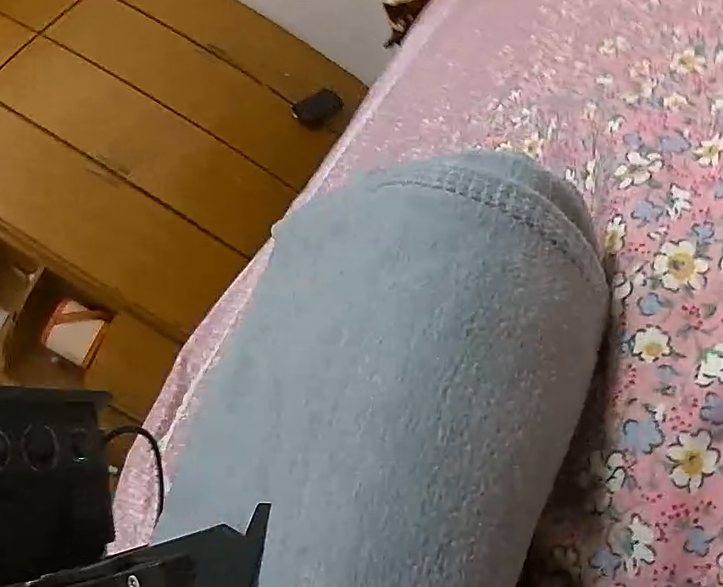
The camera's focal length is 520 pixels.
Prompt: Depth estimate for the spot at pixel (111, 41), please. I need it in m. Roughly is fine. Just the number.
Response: 2.4

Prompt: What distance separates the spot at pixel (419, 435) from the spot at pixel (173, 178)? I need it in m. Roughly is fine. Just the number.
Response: 2.6

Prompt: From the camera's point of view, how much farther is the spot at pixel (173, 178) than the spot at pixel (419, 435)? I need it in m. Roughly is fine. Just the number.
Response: 2.3

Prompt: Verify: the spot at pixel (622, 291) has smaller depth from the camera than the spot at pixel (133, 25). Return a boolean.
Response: True

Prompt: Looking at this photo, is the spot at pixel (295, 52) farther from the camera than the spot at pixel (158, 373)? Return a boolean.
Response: True

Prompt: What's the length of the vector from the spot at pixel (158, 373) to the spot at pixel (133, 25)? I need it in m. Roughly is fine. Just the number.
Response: 2.0

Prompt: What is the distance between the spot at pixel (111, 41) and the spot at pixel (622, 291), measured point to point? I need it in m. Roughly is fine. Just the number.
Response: 3.0

